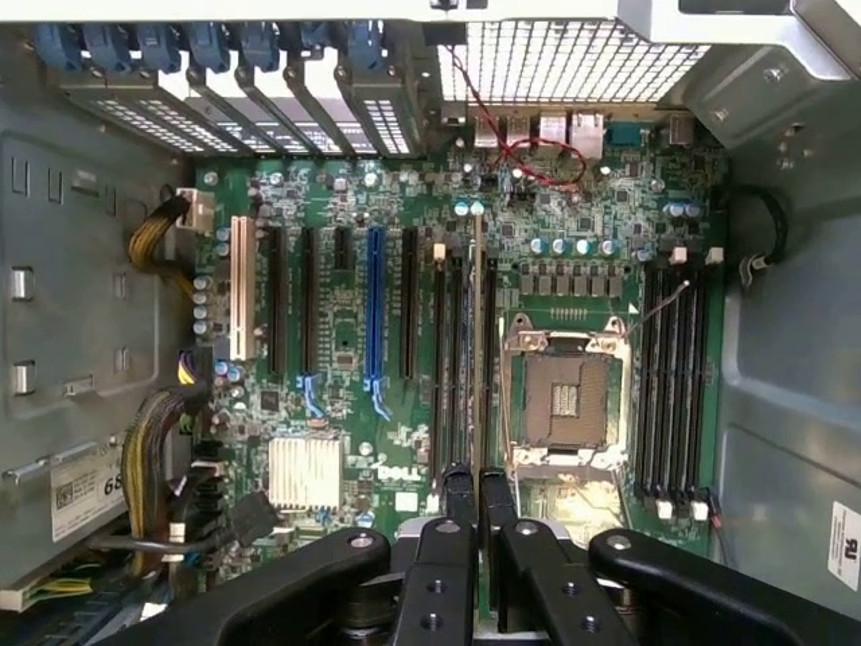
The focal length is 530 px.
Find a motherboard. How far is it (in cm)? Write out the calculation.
Location: (405, 319)
Edge pixels: (214, 361), (718, 336)
Size in the image = √((718 - 214)² + (361 - 336)²) = 505 px
Real size ≈ 30.8 cm
Distance from the camera = focal length × real size / size in the image = 530 × 30.8 / 505 = 32.3 cm
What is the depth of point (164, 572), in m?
0.292
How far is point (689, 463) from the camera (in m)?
0.314
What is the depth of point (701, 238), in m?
0.311
